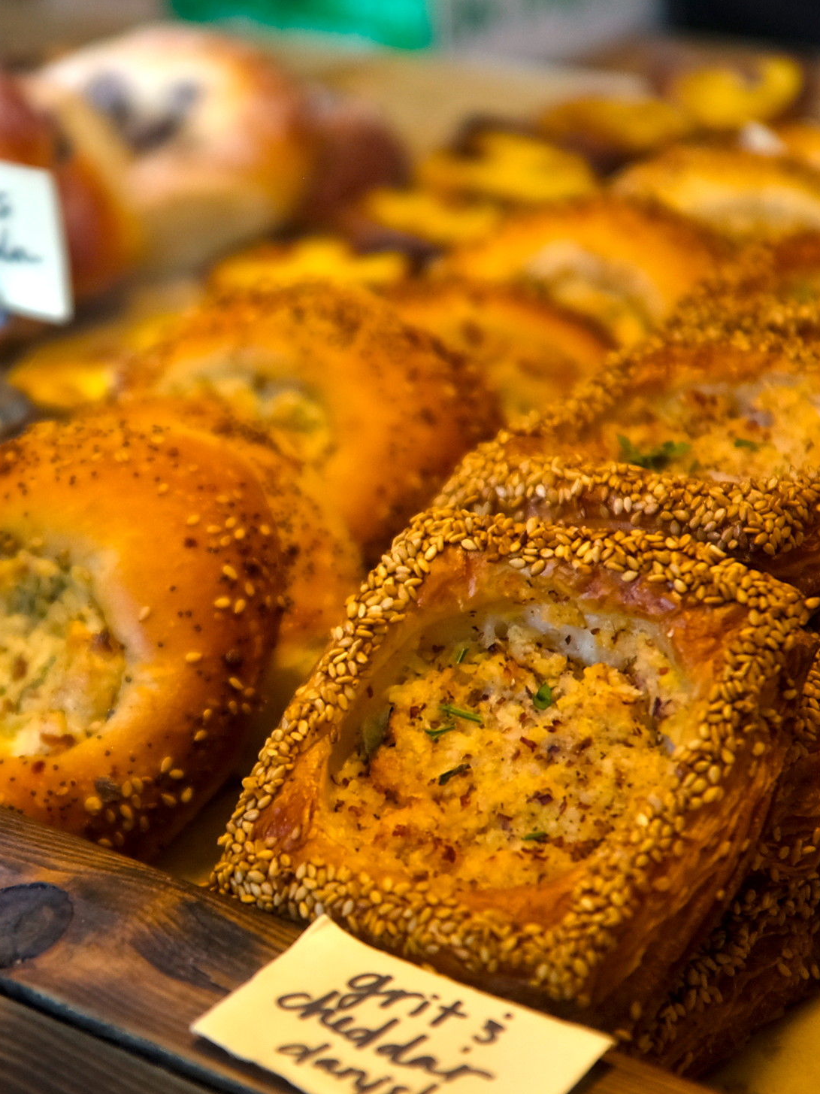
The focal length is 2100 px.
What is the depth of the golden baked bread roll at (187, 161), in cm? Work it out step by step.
Edges: (87, 167), (295, 77)
Physical size ≈ 8.6 cm
Size in pixels = √((295 - 87)² + (167 - 77)²) = 227 px
Distance from the camera = focal length × physical size / size in pixels = 2100 × 8.6 / 227 = 79.6 cm
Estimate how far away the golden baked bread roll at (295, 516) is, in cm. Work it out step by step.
Edges: (90, 407), (286, 702)
Physical size ≈ 8.4 cm
Size in pixels = √((286 - 90)² + (702 - 407)²) = 354 px
Distance from the camera = focal length × physical size / size in pixels = 2100 × 8.4 / 354 = 49.8 cm
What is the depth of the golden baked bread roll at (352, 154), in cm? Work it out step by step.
Edges: (318, 84), (318, 225)
Physical size ≈ 5.5 cm
Size in pixels = 225 - 84 = 141 px
Distance from the camera = focal length × physical size / size in pixels = 2100 × 5.5 / 141 = 81.9 cm
